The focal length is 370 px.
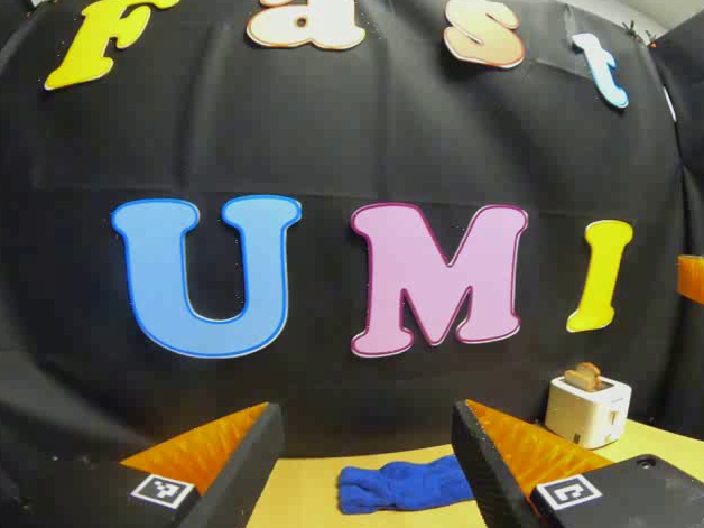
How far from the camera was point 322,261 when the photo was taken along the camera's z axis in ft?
2.035

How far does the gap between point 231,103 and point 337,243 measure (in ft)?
1.144

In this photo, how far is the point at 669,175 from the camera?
2.379 ft

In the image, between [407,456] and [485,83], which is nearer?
[485,83]

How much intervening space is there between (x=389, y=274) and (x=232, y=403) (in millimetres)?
414

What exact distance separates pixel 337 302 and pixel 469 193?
1.106 feet

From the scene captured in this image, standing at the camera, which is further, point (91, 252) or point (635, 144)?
point (635, 144)

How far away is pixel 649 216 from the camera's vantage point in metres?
0.727

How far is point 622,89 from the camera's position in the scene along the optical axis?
69.3 centimetres

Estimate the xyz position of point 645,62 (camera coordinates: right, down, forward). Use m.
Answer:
(0.970, -0.745, 0.700)

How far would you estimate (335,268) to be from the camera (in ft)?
2.052

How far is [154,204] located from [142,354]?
317mm

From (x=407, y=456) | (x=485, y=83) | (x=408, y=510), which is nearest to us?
(x=408, y=510)

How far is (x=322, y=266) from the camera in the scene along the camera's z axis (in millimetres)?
621

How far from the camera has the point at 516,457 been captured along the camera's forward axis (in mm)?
95

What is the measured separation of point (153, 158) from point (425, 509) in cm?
88.7

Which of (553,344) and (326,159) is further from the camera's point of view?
(553,344)

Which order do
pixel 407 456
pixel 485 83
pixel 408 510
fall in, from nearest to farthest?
pixel 408 510, pixel 485 83, pixel 407 456

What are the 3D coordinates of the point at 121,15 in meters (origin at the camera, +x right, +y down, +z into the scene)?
(-0.557, -0.643, 0.507)

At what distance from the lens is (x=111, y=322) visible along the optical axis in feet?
1.856

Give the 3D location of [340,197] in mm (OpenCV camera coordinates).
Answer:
(-21, -128, 615)

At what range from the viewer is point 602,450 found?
1.936 feet

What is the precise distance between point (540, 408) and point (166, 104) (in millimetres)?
1167
